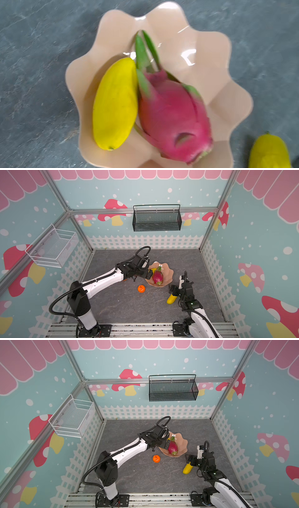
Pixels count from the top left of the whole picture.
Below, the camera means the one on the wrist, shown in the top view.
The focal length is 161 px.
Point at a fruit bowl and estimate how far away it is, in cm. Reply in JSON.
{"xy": [208, 42], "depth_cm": 25.7}
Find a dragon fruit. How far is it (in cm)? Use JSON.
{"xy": [171, 114], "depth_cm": 18.3}
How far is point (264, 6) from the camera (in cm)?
35.9
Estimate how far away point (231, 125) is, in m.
0.24
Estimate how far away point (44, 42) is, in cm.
27.4
